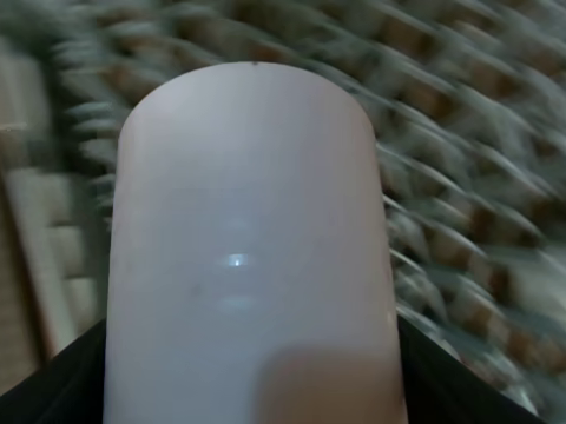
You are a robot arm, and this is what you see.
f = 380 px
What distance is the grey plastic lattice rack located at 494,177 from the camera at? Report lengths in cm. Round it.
Its depth is about 34 centimeters.
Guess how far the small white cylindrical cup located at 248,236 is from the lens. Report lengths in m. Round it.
Around 0.07 meters.
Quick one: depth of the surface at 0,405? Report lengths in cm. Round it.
6 centimeters, roughly.
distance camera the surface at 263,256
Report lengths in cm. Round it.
Estimated at 7 centimeters.
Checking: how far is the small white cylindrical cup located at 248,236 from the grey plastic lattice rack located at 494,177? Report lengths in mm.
Just about 330 millimeters.
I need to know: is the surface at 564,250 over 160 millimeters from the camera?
yep
